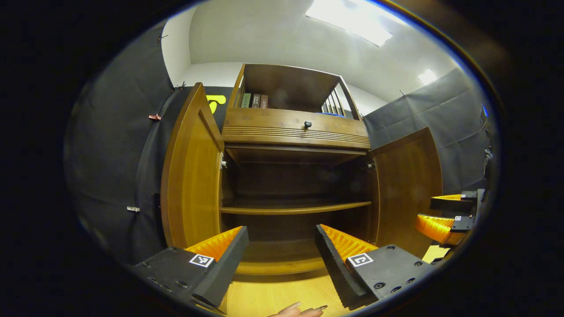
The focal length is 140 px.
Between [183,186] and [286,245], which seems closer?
[183,186]

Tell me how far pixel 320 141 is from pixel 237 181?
0.472 m

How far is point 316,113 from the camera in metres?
0.506

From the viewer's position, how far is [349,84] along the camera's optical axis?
2.084 metres

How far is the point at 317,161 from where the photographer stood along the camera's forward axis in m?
0.670

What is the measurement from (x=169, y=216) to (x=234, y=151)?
0.413 m

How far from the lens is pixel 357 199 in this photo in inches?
21.61

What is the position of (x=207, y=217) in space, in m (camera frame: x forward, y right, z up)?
(0.240, -0.151, -0.134)

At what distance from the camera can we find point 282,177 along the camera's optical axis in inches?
28.95

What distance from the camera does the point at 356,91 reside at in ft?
6.768

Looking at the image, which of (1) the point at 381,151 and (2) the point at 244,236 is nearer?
(2) the point at 244,236

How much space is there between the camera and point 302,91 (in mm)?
845

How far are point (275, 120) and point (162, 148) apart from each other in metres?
0.770

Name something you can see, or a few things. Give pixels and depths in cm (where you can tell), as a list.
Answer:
- wooden floor [273, 299]
- round dark knob [307, 124]: 46.1 cm

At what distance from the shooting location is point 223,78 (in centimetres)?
155.0

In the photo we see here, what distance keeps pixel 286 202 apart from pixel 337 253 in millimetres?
647

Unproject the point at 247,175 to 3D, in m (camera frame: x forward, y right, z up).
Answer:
(0.716, -0.172, -0.088)

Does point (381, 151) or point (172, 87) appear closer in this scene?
point (381, 151)
